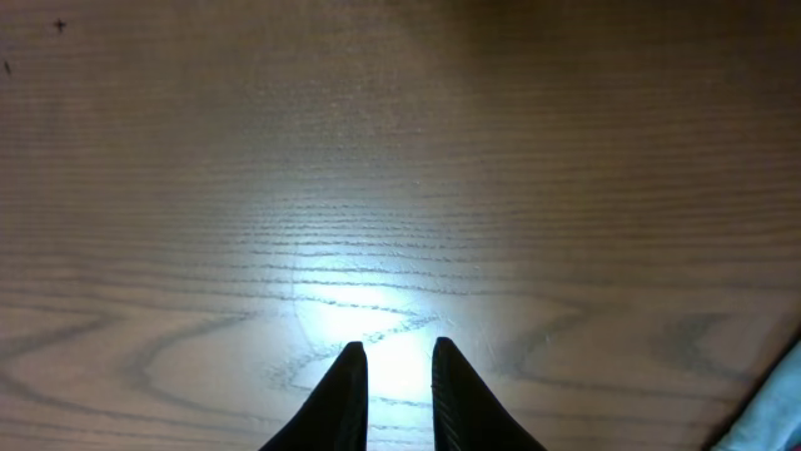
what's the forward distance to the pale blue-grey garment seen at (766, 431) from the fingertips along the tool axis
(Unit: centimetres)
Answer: 8.9
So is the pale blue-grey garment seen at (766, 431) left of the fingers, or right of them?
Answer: right
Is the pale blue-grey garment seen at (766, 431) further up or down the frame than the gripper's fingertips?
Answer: down
